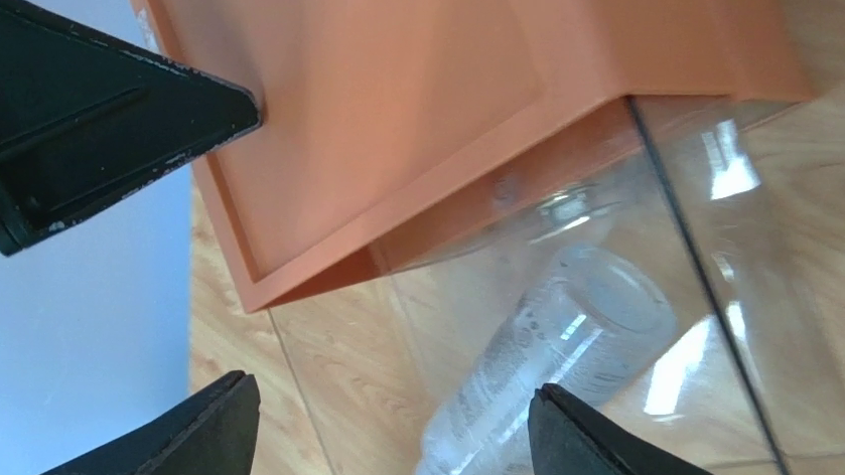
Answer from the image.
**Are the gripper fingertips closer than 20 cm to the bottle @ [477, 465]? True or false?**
true

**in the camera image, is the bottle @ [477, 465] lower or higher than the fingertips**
lower

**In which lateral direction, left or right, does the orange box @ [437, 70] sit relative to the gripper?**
right

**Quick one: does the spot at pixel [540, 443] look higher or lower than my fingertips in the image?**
lower

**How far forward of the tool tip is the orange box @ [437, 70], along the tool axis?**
6.5 cm

